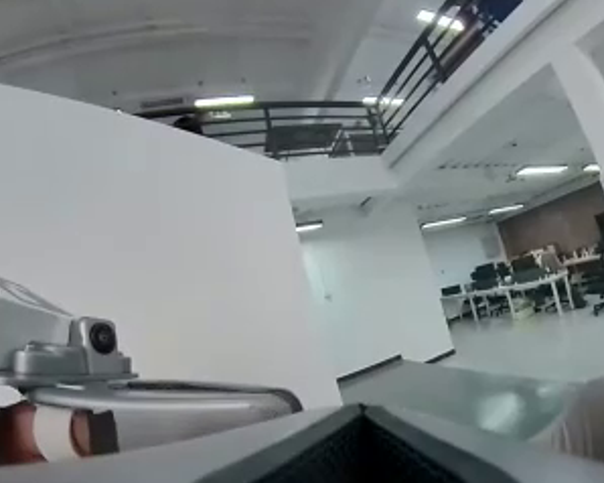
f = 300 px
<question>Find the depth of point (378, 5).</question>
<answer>Its depth is about 3558 mm.</answer>
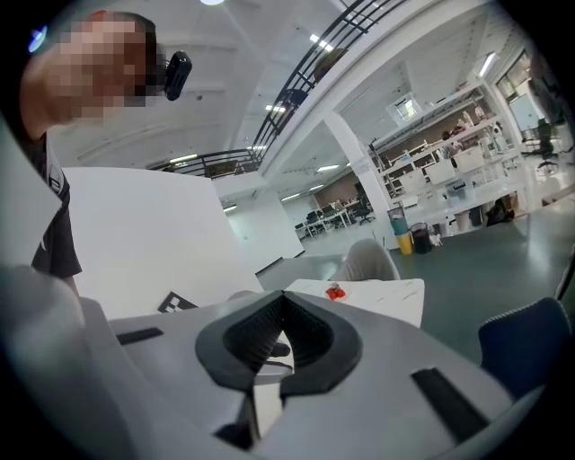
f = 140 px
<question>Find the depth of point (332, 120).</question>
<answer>Its depth is about 1703 mm.</answer>
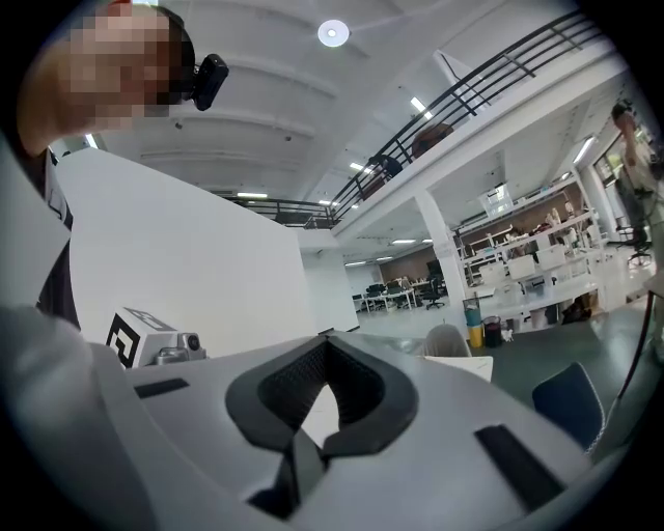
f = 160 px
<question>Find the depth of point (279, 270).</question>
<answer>Its depth is about 1584 mm.</answer>
